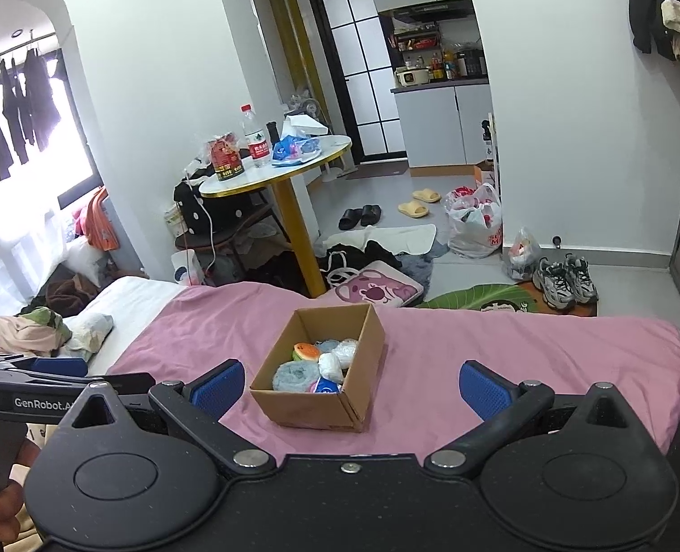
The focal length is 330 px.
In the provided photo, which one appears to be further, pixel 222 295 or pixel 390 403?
pixel 222 295

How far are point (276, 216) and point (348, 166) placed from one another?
169.6 centimetres

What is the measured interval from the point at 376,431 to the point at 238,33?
6.023 feet

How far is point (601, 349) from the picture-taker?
41.5 cm

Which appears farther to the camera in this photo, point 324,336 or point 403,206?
point 403,206

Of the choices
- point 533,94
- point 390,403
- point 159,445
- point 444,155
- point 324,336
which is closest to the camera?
point 159,445

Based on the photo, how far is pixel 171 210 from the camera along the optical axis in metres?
1.573

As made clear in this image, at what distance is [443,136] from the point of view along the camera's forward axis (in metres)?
2.348

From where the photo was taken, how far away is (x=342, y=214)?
7.829ft

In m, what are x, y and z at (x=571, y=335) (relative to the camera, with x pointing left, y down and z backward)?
(-0.394, 0.099, -0.466)

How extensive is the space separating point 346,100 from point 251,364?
3.012 metres

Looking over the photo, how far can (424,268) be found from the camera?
60.89 inches

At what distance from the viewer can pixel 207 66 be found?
54.99 inches

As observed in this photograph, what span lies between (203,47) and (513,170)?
5.356ft

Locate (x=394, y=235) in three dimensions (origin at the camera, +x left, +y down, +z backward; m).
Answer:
(-0.307, -0.227, -1.869)

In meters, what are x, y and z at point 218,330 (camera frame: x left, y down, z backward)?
(0.297, 0.131, -0.772)

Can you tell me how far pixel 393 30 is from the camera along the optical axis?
7.685 feet

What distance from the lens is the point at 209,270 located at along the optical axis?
155.7 centimetres

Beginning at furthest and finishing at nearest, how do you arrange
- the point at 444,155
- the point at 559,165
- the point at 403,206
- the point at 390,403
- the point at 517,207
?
1. the point at 444,155
2. the point at 403,206
3. the point at 517,207
4. the point at 559,165
5. the point at 390,403

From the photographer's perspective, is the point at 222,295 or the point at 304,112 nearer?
the point at 222,295

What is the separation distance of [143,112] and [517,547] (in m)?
1.859

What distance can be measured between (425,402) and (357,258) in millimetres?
1127

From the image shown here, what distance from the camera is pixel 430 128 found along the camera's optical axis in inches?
92.76
